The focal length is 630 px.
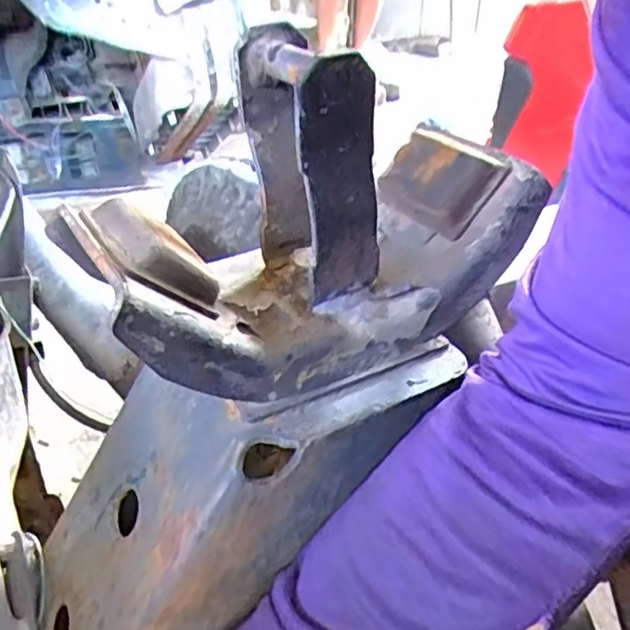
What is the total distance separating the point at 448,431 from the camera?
298 millimetres

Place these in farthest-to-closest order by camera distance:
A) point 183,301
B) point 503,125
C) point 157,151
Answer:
point 503,125 → point 157,151 → point 183,301

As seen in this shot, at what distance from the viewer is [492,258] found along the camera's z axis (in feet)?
1.024

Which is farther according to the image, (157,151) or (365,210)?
(157,151)

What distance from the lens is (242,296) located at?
0.300m

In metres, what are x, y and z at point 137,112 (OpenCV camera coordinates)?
(-0.377, -0.430, 1.350)

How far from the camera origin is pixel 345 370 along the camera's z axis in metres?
0.289

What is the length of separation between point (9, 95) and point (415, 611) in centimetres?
110.7

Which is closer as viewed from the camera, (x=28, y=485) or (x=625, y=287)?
(x=625, y=287)

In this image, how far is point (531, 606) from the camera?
10.84 inches

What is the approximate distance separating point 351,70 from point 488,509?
194mm

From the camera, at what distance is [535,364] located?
0.289 meters

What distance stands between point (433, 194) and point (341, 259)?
65 millimetres

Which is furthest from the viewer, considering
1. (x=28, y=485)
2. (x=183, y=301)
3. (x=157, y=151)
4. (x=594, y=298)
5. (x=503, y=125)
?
(x=503, y=125)

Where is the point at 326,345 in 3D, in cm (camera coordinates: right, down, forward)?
(0.5, 1.3, 27.8)

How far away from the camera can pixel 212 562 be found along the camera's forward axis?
295mm

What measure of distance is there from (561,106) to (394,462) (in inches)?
56.12

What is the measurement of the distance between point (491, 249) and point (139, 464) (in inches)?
8.22

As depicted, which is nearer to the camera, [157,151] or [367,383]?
[367,383]

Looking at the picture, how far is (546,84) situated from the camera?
1487 mm

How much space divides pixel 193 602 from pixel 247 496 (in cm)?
6.6

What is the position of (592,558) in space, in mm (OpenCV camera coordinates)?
(122, 107, 279)

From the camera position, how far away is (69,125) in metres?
1.290
